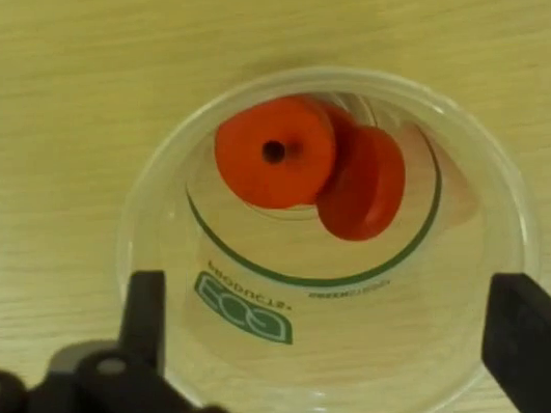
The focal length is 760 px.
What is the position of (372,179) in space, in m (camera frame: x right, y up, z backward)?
(0.029, 0.009, -0.241)

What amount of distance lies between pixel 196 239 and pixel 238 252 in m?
0.02

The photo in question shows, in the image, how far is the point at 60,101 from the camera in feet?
0.88

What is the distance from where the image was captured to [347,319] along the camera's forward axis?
30.8 cm

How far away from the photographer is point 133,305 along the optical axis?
141 millimetres

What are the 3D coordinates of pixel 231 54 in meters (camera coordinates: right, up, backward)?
(-0.015, 0.053, -0.263)

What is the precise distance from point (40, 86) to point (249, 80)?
74mm

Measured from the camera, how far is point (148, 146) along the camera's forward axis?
27.5 centimetres

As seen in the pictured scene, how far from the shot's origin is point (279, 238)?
0.29 meters

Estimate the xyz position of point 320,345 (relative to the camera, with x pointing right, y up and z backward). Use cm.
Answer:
(1.7, -5.6, -31.2)

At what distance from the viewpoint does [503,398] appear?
0.32 m

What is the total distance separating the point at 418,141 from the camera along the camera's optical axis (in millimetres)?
274

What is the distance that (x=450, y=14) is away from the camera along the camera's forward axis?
0.857ft

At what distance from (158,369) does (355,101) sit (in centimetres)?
16.3

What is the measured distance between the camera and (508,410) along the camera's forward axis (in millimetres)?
325

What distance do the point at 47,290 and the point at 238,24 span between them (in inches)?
5.05

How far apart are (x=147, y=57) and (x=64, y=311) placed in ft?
0.36

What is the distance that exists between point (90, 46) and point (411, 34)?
11.0 centimetres
